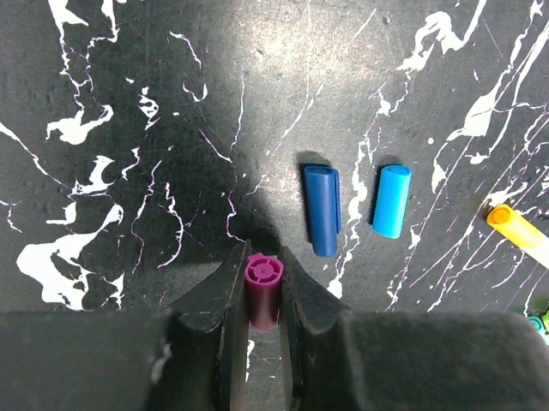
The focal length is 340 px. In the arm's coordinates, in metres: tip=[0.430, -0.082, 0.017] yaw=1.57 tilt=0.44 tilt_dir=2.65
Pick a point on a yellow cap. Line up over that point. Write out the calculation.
Yellow cap: pixel (503, 218)
Spot straight below the gripper: (263, 248)
Error right in the picture ≈ 0.118 m
Error up in the picture ≈ 0.005 m
Picture right, in the arm's axes = (cos(yaw), sin(yaw)) = (cos(1.57), sin(1.57)) = (0.001, 1.000)
Picture up, in the arm's axes = (-sin(yaw), cos(yaw)) = (-1.000, 0.001)
Move = error right · picture right + error up · picture up = 0.118 · (0.001, 1.000) + 0.005 · (-1.000, 0.001) = (-0.005, 0.118) m
New position = tip + move = (0.430, -0.082) + (-0.005, 0.118) = (0.425, 0.036) m
Length of the move = √((-0.005)² + 0.118²) = 0.118 m
Lined up to begin with (within 0.02 m)? 0.118 ≥ 0.02, so no
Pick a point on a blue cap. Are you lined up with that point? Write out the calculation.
Blue cap: pixel (321, 177)
Spot straight below the gripper: (263, 248)
Error right in the picture ≈ 0.021 m
Error up in the picture ≈ 0.036 m
Picture right, in the arm's axes = (cos(yaw), sin(yaw)) = (cos(1.57), sin(1.57)) = (0.001, 1.000)
Picture up, in the arm's axes = (-sin(yaw), cos(yaw)) = (-1.000, 0.001)
Move = error right · picture right + error up · picture up = 0.021 · (0.001, 1.000) + 0.036 · (-1.000, 0.001) = (-0.036, 0.021) m
New position = tip + move = (0.430, -0.082) + (-0.036, 0.021) = (0.394, -0.061) m
Length of the move = √((-0.036)² + 0.021²) = 0.042 m
Lined up (within 0.02 m)? 0.042 ≥ 0.02, so no
